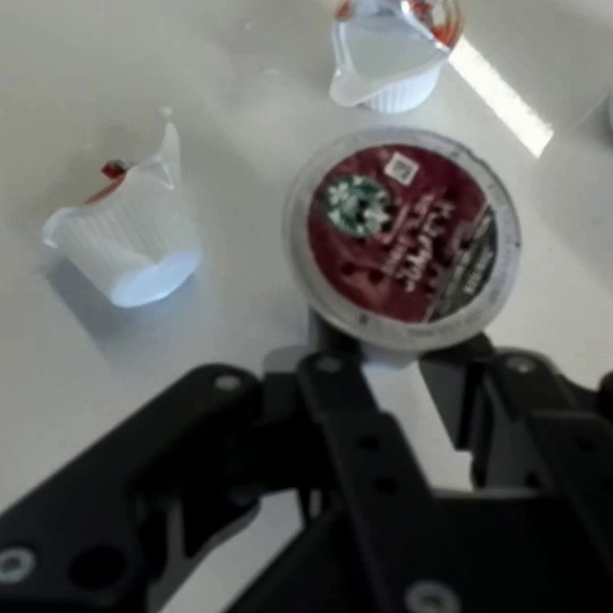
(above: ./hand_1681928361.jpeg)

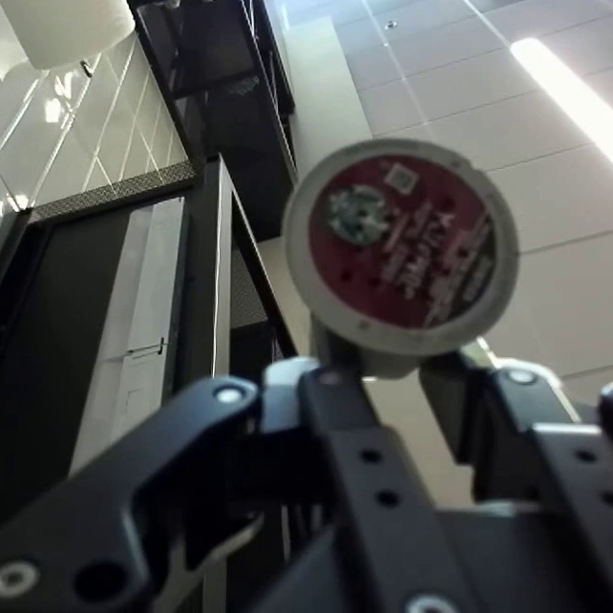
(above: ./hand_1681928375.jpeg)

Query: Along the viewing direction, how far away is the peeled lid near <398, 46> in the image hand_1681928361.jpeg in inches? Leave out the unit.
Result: 7.1
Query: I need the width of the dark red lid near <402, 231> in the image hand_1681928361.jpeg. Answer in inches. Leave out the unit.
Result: 1.9
